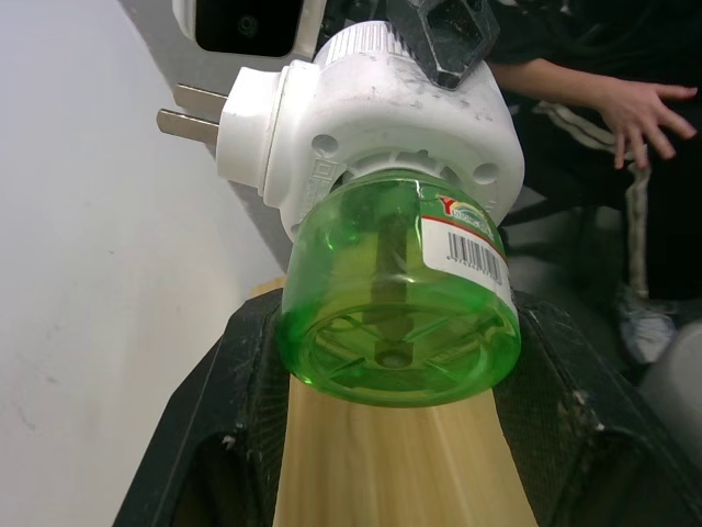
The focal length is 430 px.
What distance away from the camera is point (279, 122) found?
0.093 meters

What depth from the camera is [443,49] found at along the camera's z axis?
0.086 meters

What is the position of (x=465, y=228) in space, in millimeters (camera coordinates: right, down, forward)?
(20, -6, 76)

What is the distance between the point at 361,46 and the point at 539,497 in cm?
9.2

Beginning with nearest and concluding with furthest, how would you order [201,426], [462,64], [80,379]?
[201,426] → [462,64] → [80,379]

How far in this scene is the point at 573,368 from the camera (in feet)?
0.208

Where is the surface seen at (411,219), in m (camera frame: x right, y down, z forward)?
(0.011, -0.007, 0.075)

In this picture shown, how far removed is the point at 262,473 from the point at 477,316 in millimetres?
40

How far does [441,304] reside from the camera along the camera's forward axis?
2.52 inches

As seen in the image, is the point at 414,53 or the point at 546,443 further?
the point at 414,53

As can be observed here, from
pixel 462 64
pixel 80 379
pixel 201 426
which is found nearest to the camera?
pixel 201 426

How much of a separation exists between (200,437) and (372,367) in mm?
32

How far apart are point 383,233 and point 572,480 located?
1.82 inches

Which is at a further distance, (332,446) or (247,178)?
(332,446)

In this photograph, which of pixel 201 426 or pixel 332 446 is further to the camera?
pixel 332 446

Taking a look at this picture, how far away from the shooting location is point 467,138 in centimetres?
8.7

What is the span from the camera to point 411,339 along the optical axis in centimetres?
7.1

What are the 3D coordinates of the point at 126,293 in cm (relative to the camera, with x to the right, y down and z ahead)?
(-19.2, 2.8, 37.0)

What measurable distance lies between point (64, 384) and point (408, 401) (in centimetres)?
27.8

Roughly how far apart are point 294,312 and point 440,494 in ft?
0.923

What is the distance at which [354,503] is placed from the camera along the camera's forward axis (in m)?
0.317

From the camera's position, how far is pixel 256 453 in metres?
0.062

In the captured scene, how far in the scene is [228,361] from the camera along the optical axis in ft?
0.222
